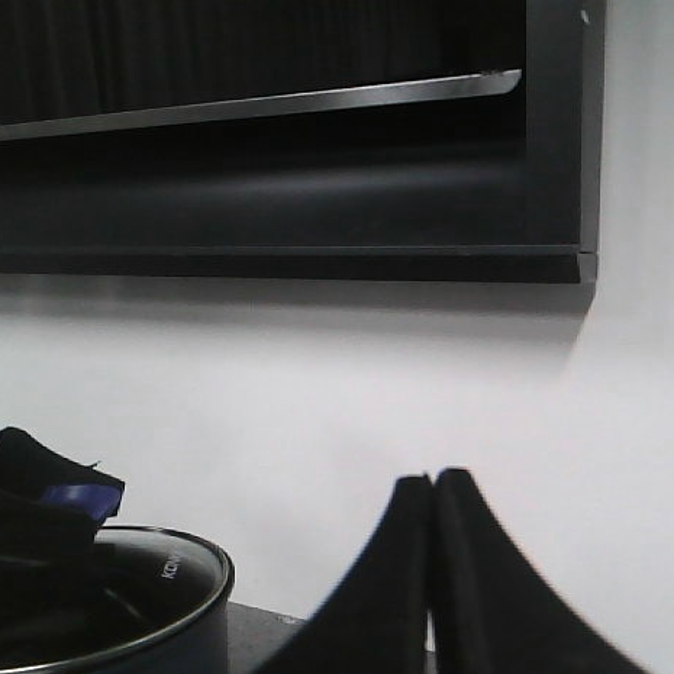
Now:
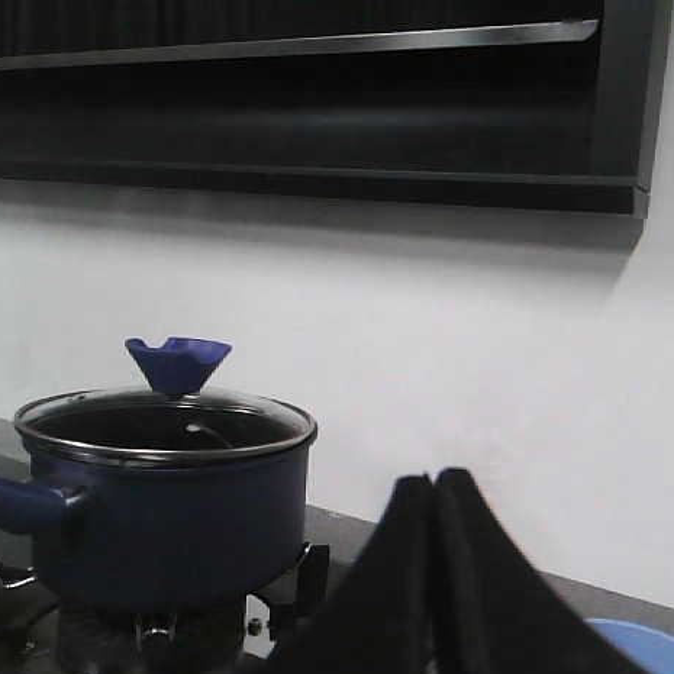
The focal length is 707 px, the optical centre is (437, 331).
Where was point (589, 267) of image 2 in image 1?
[540, 334]
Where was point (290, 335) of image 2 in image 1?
[224, 424]
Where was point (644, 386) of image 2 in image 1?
[611, 461]
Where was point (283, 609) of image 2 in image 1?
out of view
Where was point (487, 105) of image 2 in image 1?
[412, 168]
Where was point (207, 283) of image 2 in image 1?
[130, 371]
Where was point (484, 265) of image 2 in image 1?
[427, 338]
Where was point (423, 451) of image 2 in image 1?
hidden
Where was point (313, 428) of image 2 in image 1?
[229, 574]
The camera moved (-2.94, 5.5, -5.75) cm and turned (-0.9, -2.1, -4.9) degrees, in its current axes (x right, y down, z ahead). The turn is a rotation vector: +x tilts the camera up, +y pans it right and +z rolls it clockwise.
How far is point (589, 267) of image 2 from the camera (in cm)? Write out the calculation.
Match in image 1: (540, 334)
Lens distortion: small
With the camera's turn undone = (540, 334) rotated by (0.9, 2.1, 4.9) degrees = (566, 333)
Parallax in y = 333 − 267 = 66 px
Pixels from centre = 333 − 331 = 2 px
Depth = (focal length × move down − pixels from centre × move ahead) ÷ parallax = (707 × 5.5 − 2 × (-5.75)) ÷ 66 = (3888.5 − (-11.5)) ÷ 66 = 3900 ÷ 66 = 59.1 cm
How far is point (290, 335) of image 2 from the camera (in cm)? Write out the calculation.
Match in image 1: (224, 424)
Lens distortion: small
With the camera's turn undone = (224, 424) rotated by (0.9, 2.1, 4.9) degrees = (246, 395)
Parallax in y = 395 − 335 = 60 px
Pixels from centre = 395 − 331 = 64 px
Depth = (focal length × move down − pixels from centre × move ahead) ÷ parallax = (707 × 5.5 − 64 × (-5.75)) ÷ 60 = (3888.5 − (-368)) ÷ 60 = 4256.5 ÷ 60 = 70.9 cm
